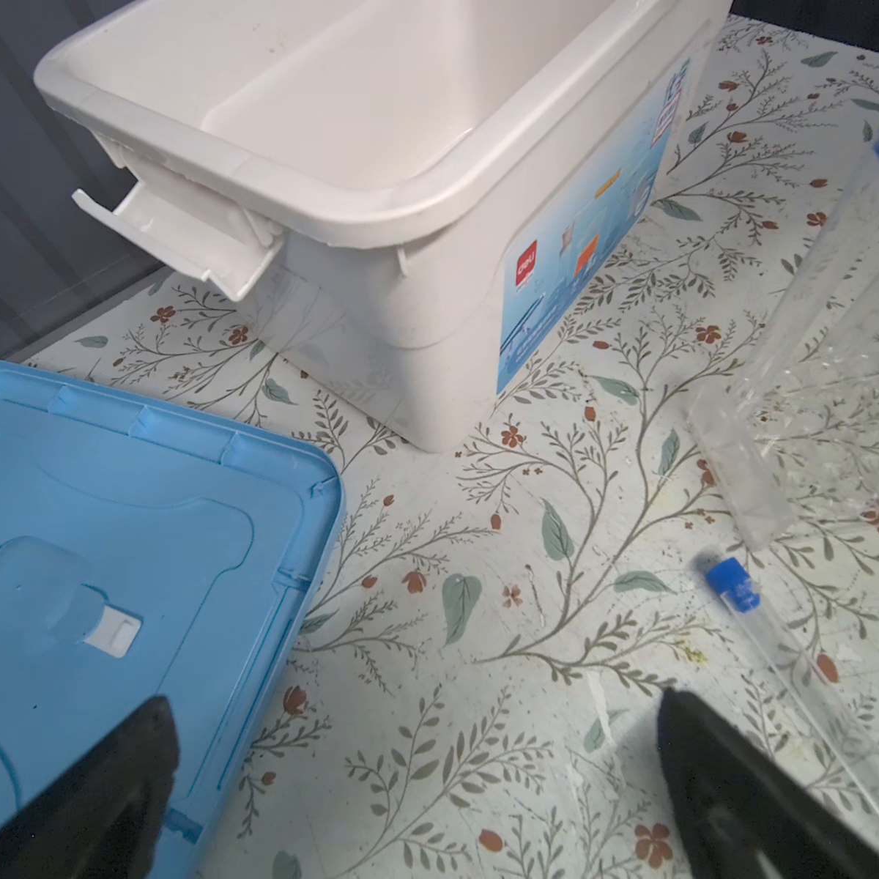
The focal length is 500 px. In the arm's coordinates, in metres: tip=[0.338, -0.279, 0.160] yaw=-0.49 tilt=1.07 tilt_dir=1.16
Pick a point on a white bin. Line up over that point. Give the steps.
White bin: at (395, 248)
Where the gripper would land: (466, 767)
Error right in the picture: about -0.003 m
Error up in the picture: about 0.115 m
Picture right, in the arm's axes = (cos(yaw), sin(yaw)) = (cos(-0.49), sin(-0.49)) = (0.882, -0.471)
Picture up, in the arm's axes = (-sin(yaw), cos(yaw)) = (0.471, 0.882)
Move = error right * picture right + error up * picture up = -0.003 * (0.882, -0.471) + 0.115 * (0.471, 0.882) = (0.052, 0.103) m
Goal = tip + move = (0.338, -0.279) + (0.052, 0.103) = (0.390, -0.176) m
Distance to move = sqrt(0.052^2 + 0.103^2) = 0.115 m
Lined up before the move (within 0.02 m)? 0.115 >= 0.02, so no
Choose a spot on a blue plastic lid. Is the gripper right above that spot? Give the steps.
Blue plastic lid: at (727, 578)
Where the gripper would land: (466, 767)
Error right in the picture: about 0.123 m
Error up in the picture: about 0.065 m
Picture right, in the arm's axes = (cos(yaw), sin(yaw)) = (cos(-0.49), sin(-0.49)) = (0.882, -0.471)
Picture up, in the arm's axes = (-sin(yaw), cos(yaw)) = (0.471, 0.882)
Move = error right * picture right + error up * picture up = 0.123 * (0.882, -0.471) + 0.065 * (0.471, 0.882) = (0.139, -0.001) m
Goal = tip + move = (0.338, -0.279) + (0.139, -0.001) = (0.477, -0.280) m
Distance to move = sqrt(0.139^2 + (-0.001)^2) = 0.139 m
Lined up (within 0.02 m)? 0.139 >= 0.02, so no
